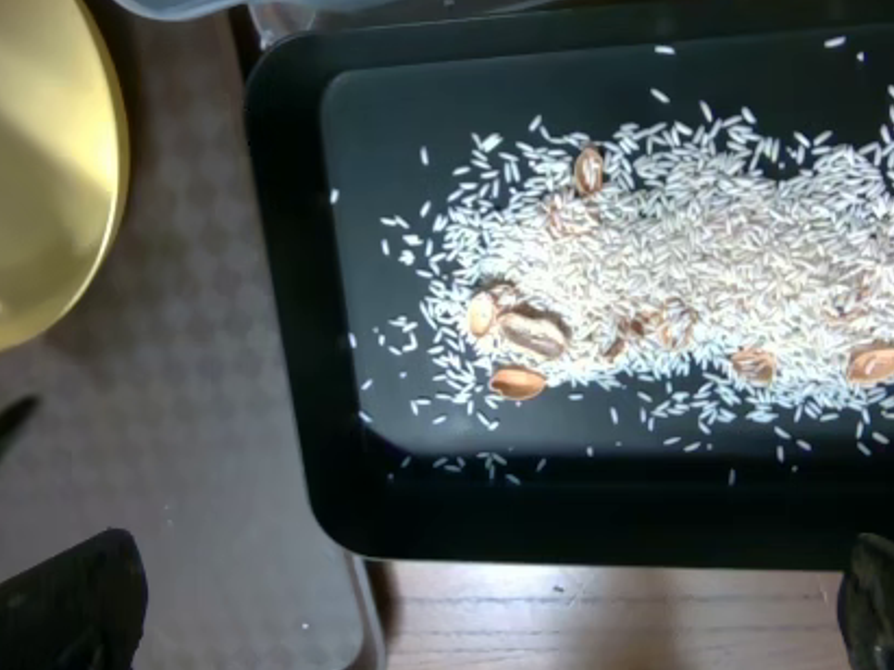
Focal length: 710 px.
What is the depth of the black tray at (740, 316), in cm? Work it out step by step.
Physical size ~ 19.8 cm
Endpoints: (711, 0), (763, 565)
Size in the image = sqrt((763 - 711)**2 + (565 - 0)**2) = 567 px
Depth = focal length * physical size / size in the image = 710 * 19.8 / 567 = 24.8 cm
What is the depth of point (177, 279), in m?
0.285
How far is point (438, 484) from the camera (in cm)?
29.7
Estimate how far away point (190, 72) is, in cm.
25.8
